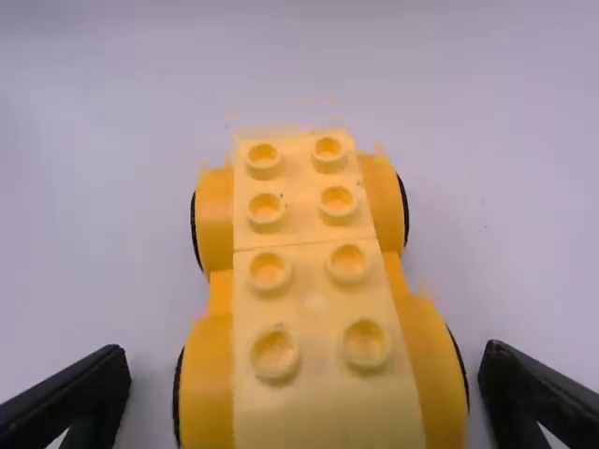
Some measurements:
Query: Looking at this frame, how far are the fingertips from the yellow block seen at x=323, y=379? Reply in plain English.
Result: It measures 3.4 centimeters.
